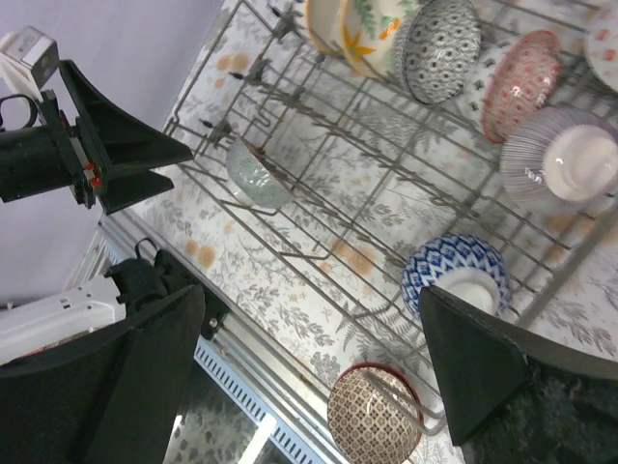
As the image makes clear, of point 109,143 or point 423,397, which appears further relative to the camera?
point 423,397

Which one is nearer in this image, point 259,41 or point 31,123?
point 31,123

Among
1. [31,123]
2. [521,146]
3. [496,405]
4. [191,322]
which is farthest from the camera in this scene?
[521,146]

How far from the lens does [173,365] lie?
0.379 feet

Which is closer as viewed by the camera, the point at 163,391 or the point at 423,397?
the point at 163,391

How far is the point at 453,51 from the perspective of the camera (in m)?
0.47

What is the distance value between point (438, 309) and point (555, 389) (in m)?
0.06

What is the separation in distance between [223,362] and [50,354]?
603 mm

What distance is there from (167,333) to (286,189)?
387 millimetres

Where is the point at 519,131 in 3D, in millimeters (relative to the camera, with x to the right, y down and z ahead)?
(209, -105, 377)

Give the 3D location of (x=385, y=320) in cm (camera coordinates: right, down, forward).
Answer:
(10.2, 11.7, 52.8)

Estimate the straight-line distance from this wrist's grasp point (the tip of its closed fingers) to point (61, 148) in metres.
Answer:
0.29

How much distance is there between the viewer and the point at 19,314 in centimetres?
47.3

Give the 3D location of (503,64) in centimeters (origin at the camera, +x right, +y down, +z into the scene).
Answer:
(19.3, -17.4, 37.8)

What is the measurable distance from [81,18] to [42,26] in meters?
0.06

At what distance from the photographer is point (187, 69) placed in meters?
0.79

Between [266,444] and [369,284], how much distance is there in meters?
0.30

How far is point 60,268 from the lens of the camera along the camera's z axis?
82.5 cm

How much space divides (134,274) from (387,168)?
0.41 meters

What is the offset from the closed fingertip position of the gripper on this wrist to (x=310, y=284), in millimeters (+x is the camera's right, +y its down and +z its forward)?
(-2, 55, 432)

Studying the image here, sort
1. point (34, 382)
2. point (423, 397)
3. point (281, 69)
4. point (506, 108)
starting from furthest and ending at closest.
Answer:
1. point (281, 69)
2. point (423, 397)
3. point (506, 108)
4. point (34, 382)

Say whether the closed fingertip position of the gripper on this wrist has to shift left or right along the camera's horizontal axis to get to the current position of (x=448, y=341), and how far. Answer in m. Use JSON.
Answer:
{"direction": "right", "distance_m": 0.043}

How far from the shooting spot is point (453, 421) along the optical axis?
0.11 metres

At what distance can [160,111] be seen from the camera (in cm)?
79.4

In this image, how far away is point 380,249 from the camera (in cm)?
53.6

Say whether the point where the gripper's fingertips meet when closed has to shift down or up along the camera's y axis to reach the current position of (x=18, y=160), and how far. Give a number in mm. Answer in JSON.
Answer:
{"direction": "up", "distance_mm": 81}

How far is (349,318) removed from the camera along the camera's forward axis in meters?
0.54
